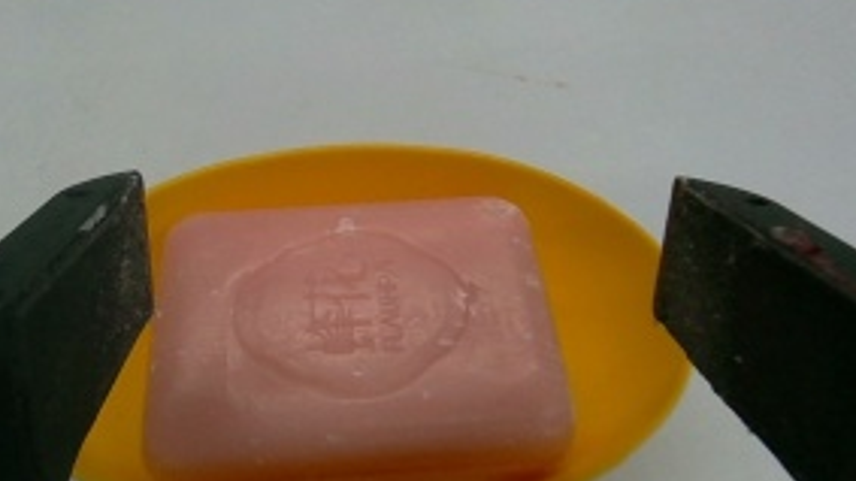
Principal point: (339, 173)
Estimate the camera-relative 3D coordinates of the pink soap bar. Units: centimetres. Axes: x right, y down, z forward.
(0.3, 3.2, 11.9)
